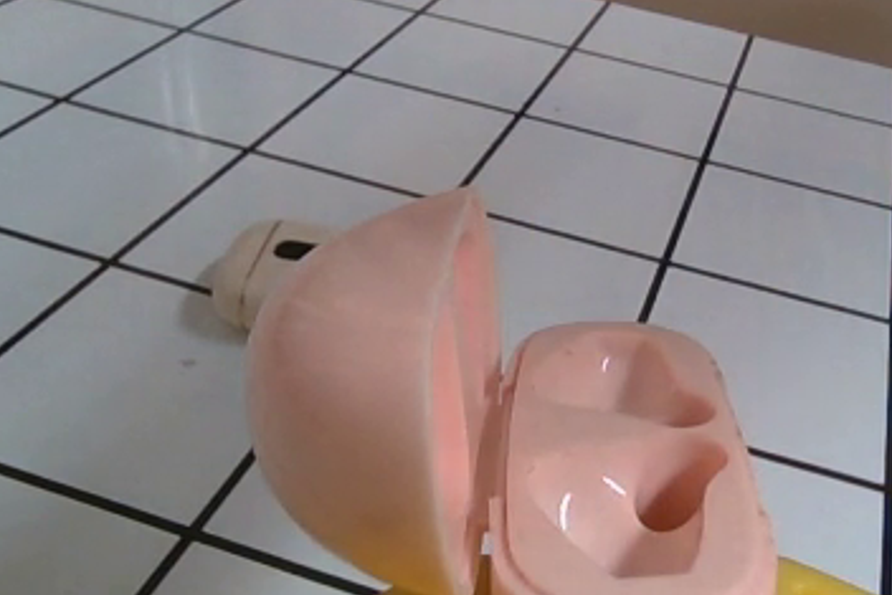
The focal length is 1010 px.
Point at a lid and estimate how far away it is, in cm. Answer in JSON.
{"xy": [373, 353], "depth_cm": 6.5}
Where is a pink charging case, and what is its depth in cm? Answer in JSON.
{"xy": [599, 464], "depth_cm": 8.0}
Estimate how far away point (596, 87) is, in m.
0.573
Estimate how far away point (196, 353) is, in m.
0.348
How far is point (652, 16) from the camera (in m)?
0.677
